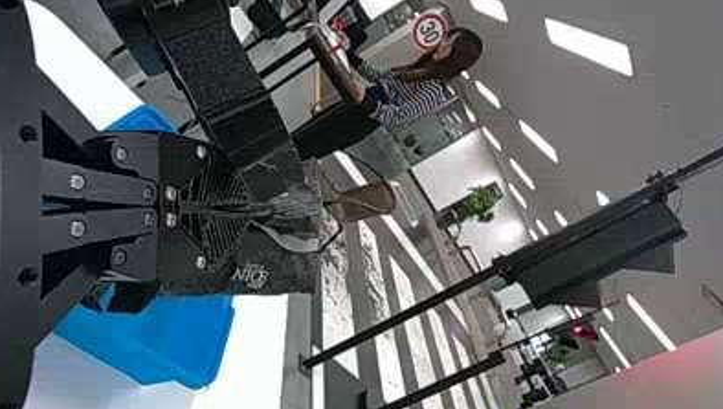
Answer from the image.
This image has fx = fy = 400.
Input: The spot at (160, 329) is how far from the camera?
a) 0.3 meters
b) 0.5 meters
Output: b
Input: Is the camera closer to the spot at (415, 266) than to the spot at (327, 320)?
a) Yes
b) No
Output: b
Input: Camera-to-spot at (562, 294) range?
a) 1.8 meters
b) 1.1 meters
c) 0.7 meters
Output: a
Input: Which has more distance from the camera: the spot at (74, 10) or the spot at (230, 371)?
a) the spot at (230, 371)
b) the spot at (74, 10)
Output: b
